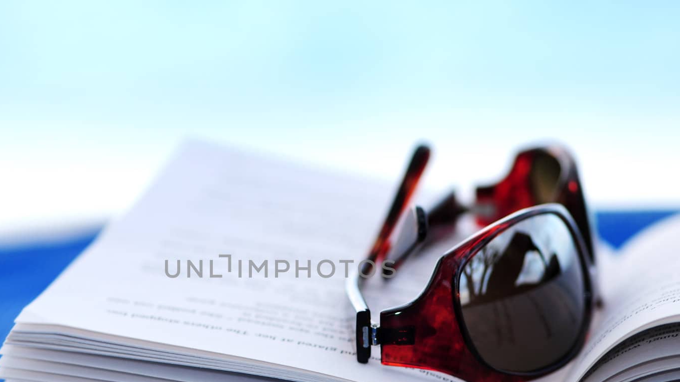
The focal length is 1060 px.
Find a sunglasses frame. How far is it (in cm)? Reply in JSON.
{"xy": [441, 298], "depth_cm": 25.1}
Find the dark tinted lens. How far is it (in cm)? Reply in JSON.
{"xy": [524, 295], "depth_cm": 26.2}
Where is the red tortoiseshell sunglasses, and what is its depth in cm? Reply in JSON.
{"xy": [490, 276], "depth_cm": 25.8}
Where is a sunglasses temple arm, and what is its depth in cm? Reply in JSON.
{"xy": [380, 252], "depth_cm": 31.1}
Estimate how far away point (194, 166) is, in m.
0.355
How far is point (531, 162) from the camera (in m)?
0.350
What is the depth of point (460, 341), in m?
0.250
